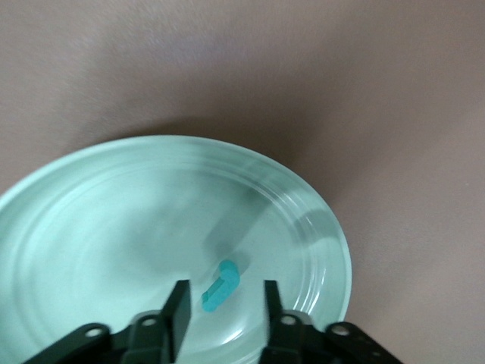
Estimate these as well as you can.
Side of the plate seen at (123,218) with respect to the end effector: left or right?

Left.

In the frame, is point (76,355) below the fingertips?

Yes.

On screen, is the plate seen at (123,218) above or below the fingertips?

Above.

